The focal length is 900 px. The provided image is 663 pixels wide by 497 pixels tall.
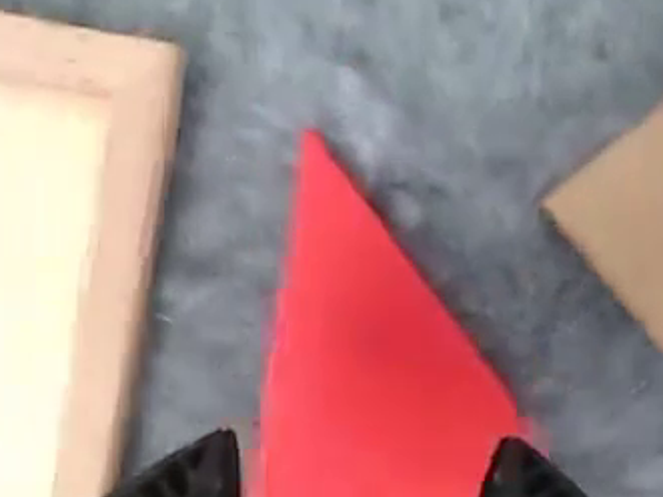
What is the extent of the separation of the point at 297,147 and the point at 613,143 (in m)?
0.054

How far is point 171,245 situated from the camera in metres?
0.161

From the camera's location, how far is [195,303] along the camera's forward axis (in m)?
0.162

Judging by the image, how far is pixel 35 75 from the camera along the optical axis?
15.5 centimetres

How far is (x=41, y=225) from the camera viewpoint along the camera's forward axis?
0.162 meters

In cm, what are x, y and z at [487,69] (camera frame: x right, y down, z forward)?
(2.6, -3.0, 15.7)

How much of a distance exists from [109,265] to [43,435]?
0.037 meters

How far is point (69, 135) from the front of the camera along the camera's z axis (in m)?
0.161

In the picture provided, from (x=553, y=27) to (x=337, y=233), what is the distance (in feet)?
0.165

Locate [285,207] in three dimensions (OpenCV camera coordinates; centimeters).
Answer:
(-0.8, -0.7, 16.0)

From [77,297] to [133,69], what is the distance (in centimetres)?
4.2

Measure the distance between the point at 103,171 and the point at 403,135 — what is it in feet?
0.169

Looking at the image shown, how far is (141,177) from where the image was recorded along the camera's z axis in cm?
15.2

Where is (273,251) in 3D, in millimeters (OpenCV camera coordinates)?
(-10, 1, 161)

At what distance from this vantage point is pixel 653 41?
0.156m

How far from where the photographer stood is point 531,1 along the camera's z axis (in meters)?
0.156

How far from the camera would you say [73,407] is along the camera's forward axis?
15.7cm

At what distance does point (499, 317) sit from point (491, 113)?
0.035 m
